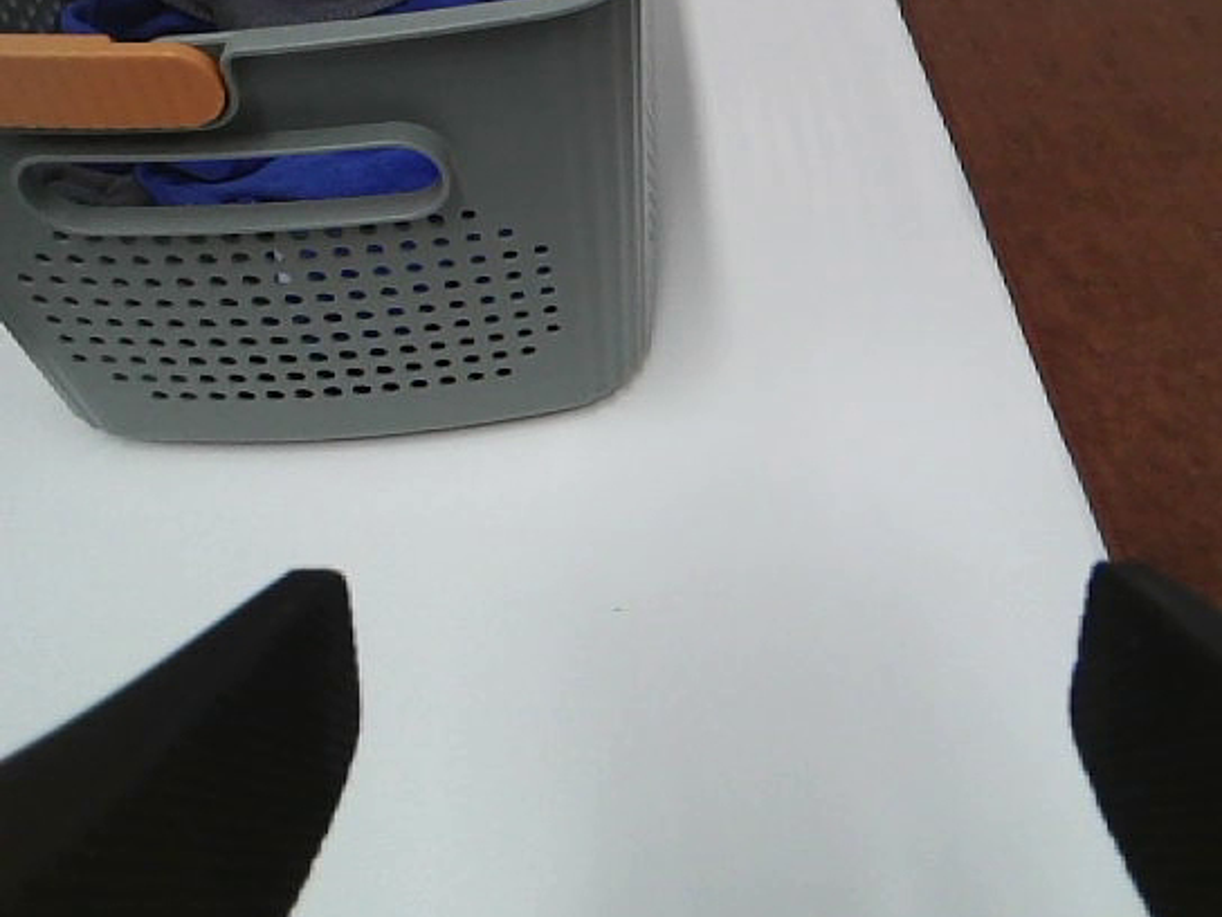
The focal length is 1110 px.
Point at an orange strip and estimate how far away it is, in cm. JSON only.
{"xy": [111, 84], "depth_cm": 28.2}
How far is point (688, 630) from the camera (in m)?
0.385
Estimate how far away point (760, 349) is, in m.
0.470
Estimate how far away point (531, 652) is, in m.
0.381
